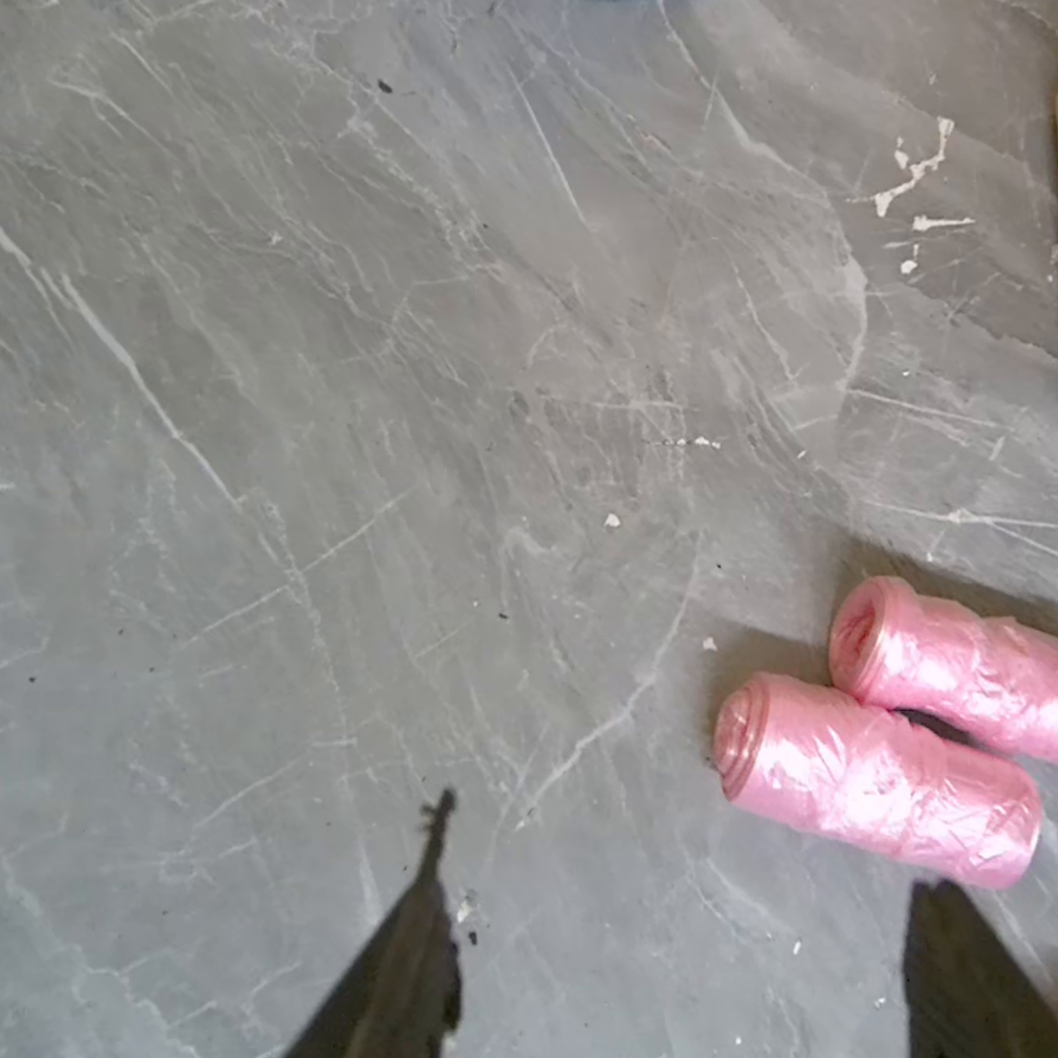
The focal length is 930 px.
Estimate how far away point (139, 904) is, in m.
0.246
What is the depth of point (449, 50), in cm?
33.9
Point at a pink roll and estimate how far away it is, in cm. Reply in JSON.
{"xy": [824, 764], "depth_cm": 27.4}
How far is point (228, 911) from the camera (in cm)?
25.1
